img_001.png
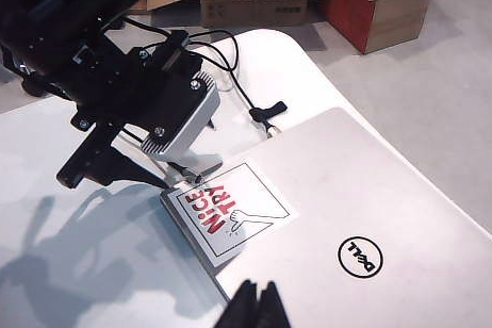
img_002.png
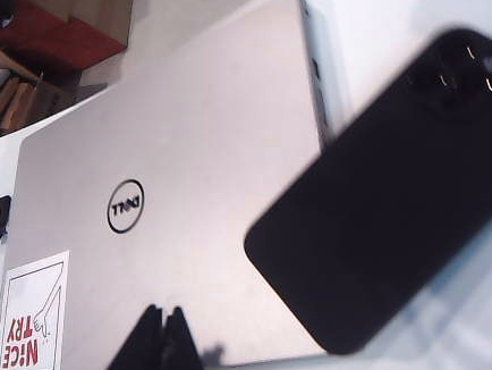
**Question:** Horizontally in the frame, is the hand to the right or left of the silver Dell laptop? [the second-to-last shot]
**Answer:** left

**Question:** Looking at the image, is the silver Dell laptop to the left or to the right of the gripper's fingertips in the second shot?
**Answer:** left

